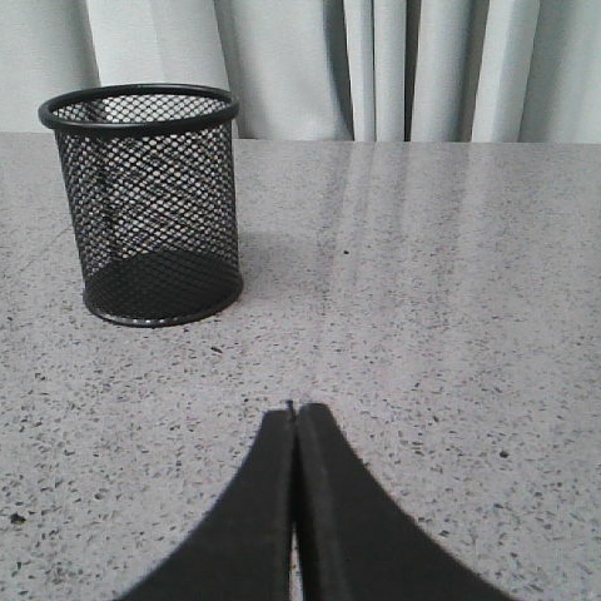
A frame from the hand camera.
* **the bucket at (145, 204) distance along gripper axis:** 6.4 inches
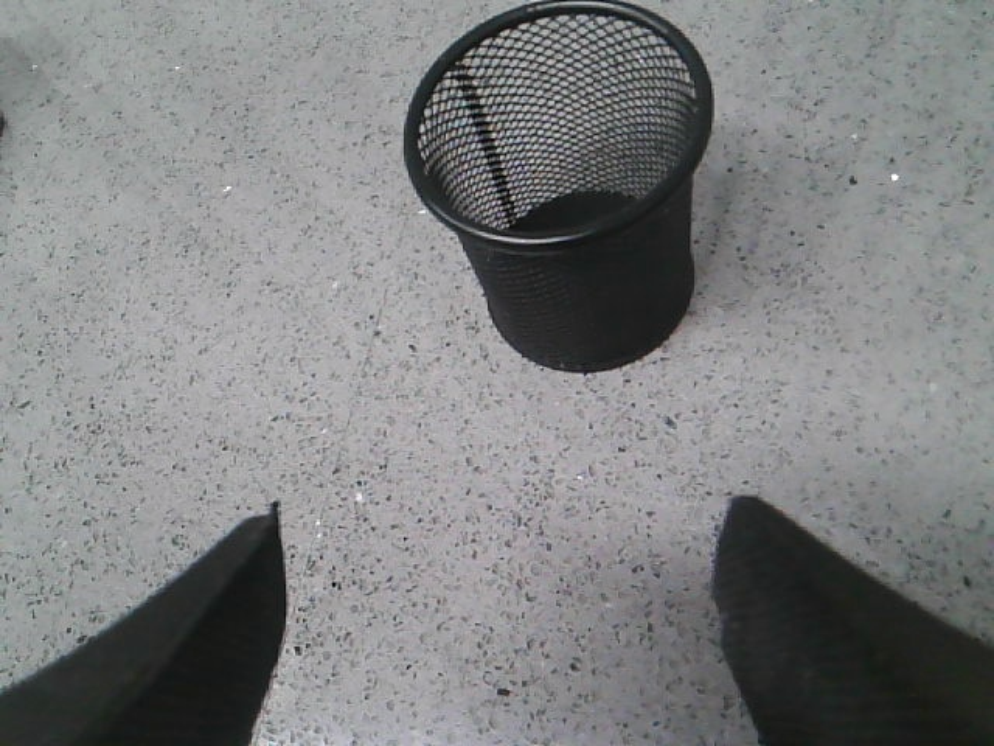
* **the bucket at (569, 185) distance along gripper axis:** 8.4 inches
